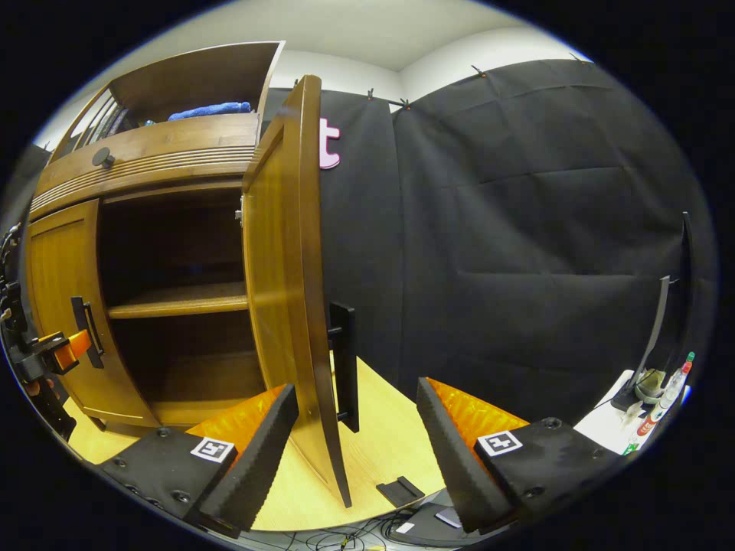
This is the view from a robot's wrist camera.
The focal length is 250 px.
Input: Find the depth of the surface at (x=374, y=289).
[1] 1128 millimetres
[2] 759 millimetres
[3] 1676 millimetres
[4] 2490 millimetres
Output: 1
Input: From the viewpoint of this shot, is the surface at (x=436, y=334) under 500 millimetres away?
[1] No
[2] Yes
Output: 1
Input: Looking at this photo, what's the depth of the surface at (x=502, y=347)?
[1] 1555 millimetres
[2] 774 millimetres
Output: 2
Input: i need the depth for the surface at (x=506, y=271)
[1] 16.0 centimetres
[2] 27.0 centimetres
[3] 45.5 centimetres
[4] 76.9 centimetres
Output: 4
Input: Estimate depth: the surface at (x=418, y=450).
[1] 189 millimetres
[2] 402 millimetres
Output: 2
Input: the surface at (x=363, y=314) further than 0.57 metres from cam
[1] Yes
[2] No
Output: 1
